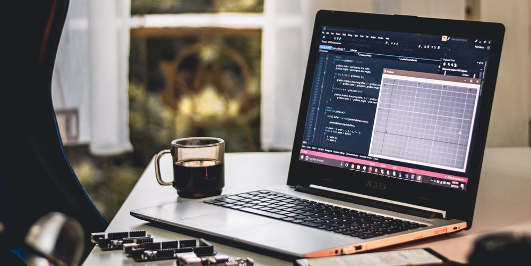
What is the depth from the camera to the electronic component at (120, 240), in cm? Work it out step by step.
Edges: (92, 242), (153, 238)
Physical size across the view ≈ 8.4 cm
Apparent size = √((153 - 92)² + (242 - 238)²) = 61 px
Focal length ≈ 1050 px
Depth = focal length × physical size / apparent size = 1050 × 8.4 / 61 = 144.6 cm
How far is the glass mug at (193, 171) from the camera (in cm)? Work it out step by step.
Edges: (154, 168), (224, 168)
Physical size across the view ≈ 11.4 cm
Apparent size = 224 - 154 = 70 px
Depth = focal length × physical size / apparent size = 1050 × 11.4 / 70 = 171.0 cm
